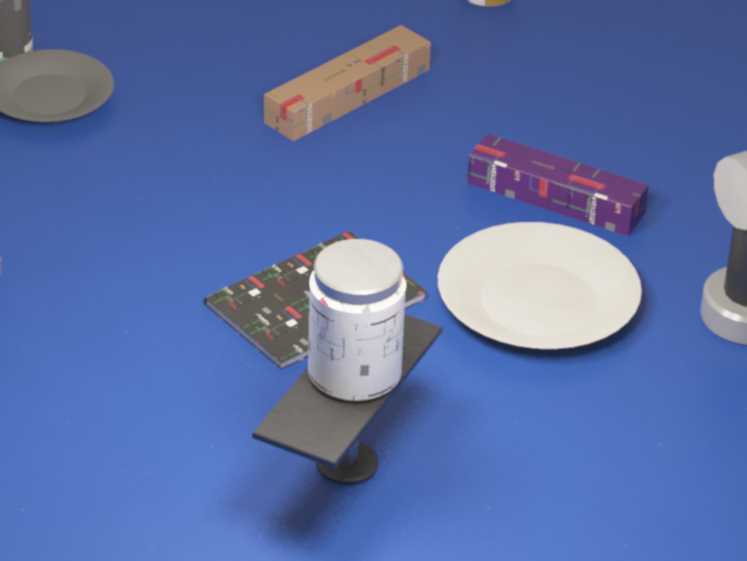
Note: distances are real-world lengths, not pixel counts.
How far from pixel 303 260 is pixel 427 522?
39.0 cm

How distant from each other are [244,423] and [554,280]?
1.250ft

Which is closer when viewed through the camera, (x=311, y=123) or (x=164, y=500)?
(x=164, y=500)

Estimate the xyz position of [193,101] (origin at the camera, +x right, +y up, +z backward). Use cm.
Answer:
(-20.1, 19.9, -283.2)

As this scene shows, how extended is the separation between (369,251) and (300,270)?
34.4 cm

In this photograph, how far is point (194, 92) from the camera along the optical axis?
9.338ft

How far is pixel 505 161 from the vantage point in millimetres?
2694

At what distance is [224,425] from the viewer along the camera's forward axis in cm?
240.6

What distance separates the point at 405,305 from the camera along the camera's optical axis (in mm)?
2553

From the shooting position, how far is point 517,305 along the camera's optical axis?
8.391 feet

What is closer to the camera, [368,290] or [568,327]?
[368,290]

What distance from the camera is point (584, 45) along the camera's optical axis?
9.671 feet

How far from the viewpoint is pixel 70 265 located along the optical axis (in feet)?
8.505

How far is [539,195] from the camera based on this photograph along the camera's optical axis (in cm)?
268.6

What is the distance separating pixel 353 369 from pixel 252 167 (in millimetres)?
540

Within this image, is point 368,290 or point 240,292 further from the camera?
point 240,292

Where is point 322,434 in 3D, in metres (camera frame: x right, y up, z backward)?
(-0.045, -0.136, -2.240)
